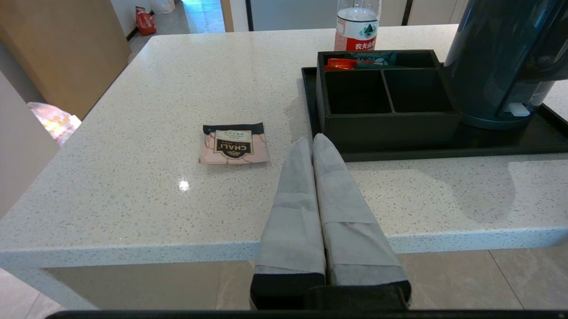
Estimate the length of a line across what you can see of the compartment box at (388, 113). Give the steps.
True size ≈ 11.3 cm
Edge pixels: (387, 66), (389, 149)
Size in the image = √((389 − 387)² + (149 − 66)²) = 83 px
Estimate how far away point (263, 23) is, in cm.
160.5
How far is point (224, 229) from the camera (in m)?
0.31
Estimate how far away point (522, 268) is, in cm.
113.1
